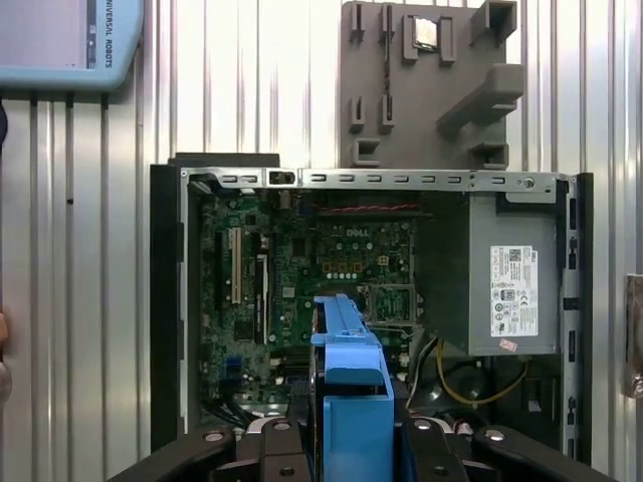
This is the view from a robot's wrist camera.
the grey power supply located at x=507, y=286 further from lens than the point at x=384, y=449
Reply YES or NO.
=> YES.
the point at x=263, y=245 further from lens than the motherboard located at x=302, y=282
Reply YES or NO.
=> NO.
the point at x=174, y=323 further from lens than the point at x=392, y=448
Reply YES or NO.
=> YES.
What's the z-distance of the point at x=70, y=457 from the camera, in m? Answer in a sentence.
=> I'd estimate 0.463 m.
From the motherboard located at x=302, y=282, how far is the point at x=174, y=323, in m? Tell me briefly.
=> Roughly 0.188 m in a straight line.
